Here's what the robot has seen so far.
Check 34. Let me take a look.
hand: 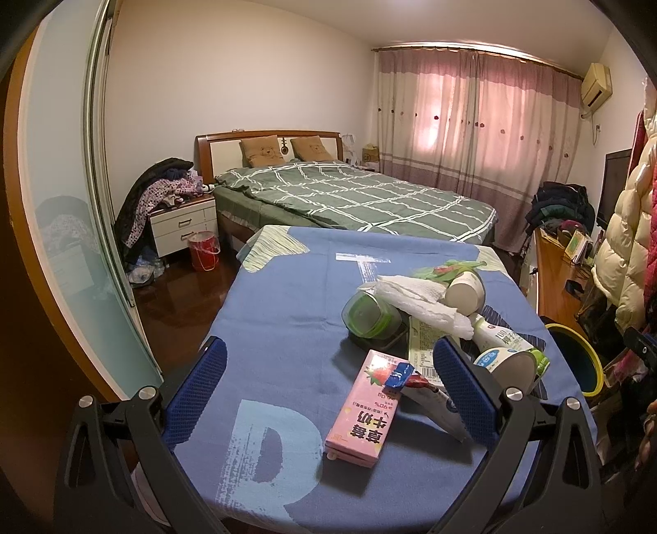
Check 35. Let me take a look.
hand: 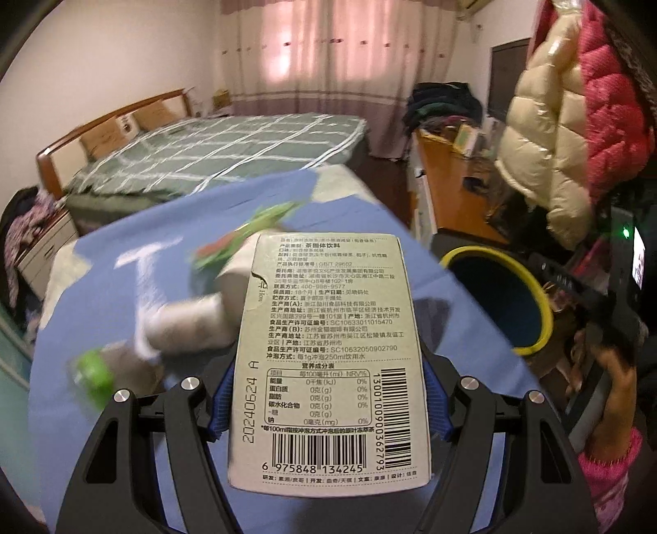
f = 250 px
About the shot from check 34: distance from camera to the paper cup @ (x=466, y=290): 33 cm.
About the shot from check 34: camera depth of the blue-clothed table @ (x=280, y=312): 38 cm.
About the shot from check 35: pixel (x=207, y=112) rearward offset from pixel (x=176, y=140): 100 cm.
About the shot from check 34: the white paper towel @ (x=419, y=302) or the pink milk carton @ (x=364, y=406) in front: The pink milk carton.
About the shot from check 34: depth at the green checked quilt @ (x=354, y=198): 172 cm.
